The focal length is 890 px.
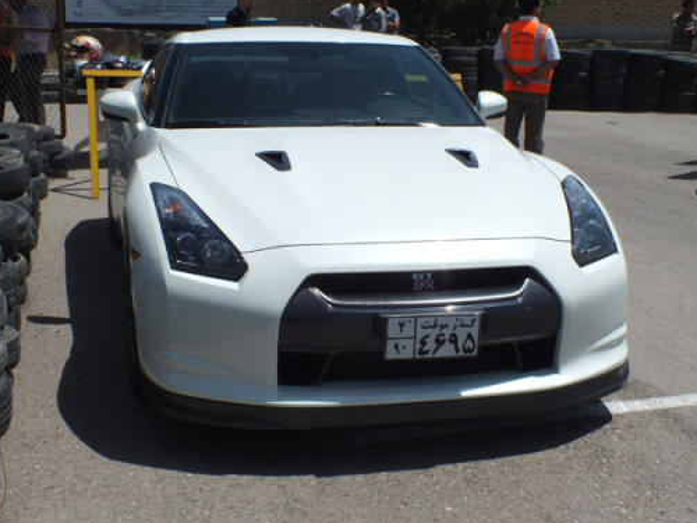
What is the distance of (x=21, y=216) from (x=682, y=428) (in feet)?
10.2

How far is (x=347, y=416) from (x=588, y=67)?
45.7 ft

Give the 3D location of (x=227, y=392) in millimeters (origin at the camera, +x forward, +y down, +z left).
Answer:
(2999, 443, 407)

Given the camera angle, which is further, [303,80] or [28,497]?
[303,80]

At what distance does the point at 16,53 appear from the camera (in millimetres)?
9687

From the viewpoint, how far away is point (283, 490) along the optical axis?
2961 mm

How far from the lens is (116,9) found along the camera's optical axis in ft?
81.1

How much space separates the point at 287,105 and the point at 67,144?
23.3 ft

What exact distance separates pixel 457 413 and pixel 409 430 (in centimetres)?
37

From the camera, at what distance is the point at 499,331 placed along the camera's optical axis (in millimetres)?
2994

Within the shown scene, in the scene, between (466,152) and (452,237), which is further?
(466,152)

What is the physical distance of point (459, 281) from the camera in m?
3.04

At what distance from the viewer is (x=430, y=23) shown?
26851 mm

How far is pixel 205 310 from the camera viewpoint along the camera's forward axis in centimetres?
296

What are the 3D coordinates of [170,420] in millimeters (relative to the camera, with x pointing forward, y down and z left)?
(3444, 616, 688)

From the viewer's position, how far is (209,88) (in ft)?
14.2

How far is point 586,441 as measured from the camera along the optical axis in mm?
3318

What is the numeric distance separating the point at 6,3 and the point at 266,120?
23.8 feet

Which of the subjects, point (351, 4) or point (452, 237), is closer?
point (452, 237)

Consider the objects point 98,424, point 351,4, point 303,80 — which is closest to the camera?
point 98,424

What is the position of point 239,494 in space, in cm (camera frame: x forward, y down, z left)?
(294, 77, 36)

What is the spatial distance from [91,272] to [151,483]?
109 inches

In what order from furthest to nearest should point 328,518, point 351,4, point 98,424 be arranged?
point 351,4, point 98,424, point 328,518
